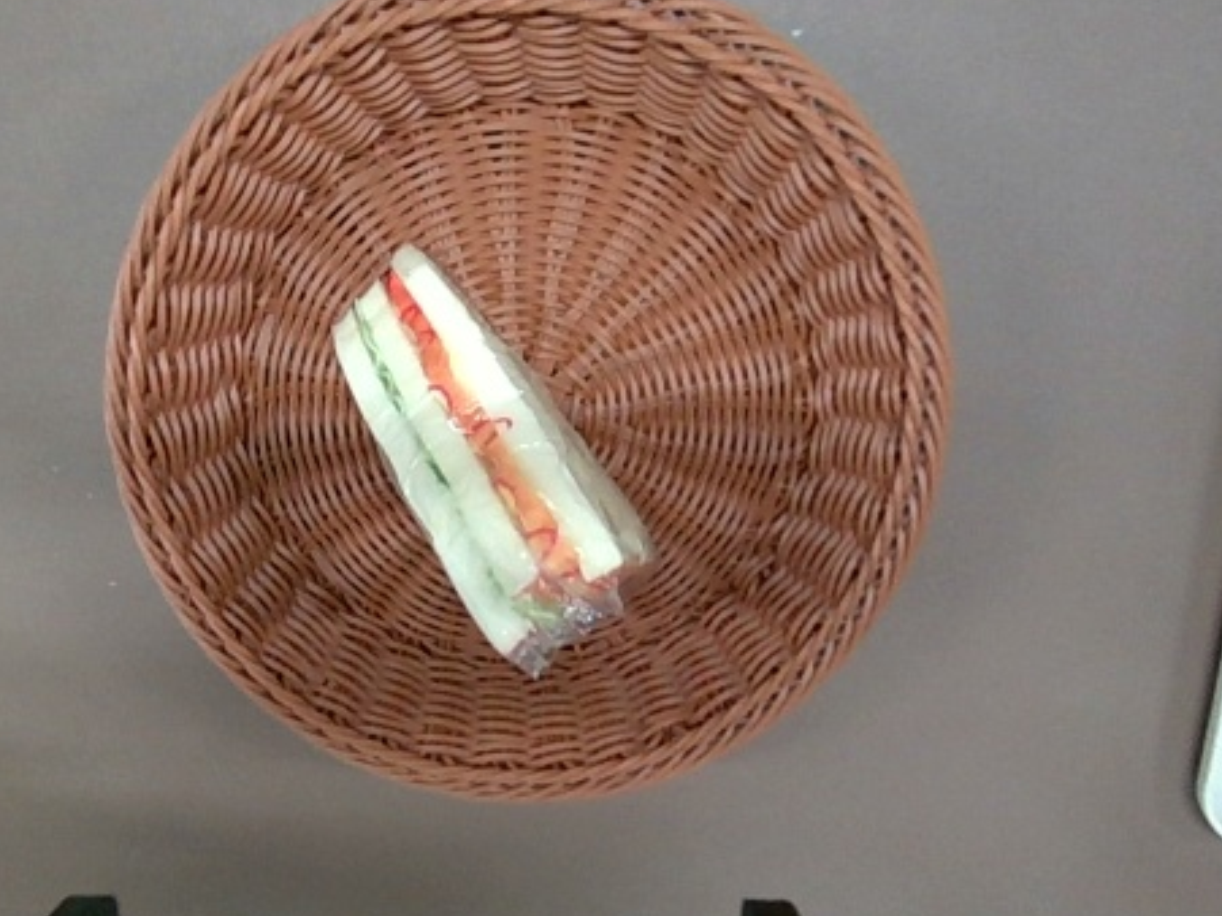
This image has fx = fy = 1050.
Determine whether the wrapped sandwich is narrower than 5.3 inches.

Yes.

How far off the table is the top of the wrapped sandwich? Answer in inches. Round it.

It reaches 5 inches.

